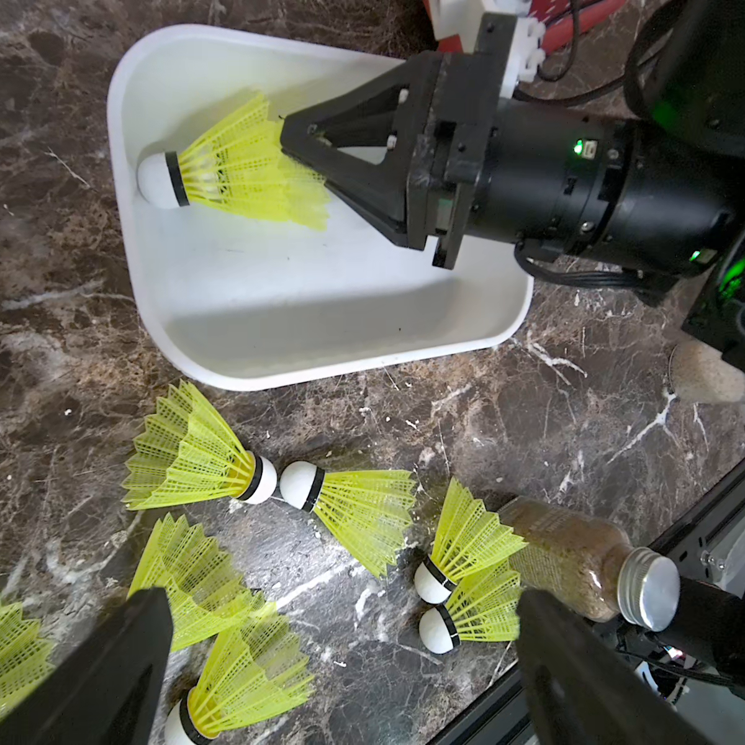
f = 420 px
Horizontally in the camera view, the space between the silver lid and the shuttlecock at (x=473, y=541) lies on which side of the silver lid, right or left? -> left
If the shuttlecock tows the silver lid behind it, which way is the pair heading in the image, right or left? -> left
Answer true or false: in the wrist camera view, the gripper is to the right of the spice jar. -> false
Hooking the spice jar and towing it rightward across the picture would take it which way, toward the centre or away from the centre? -> away from the centre
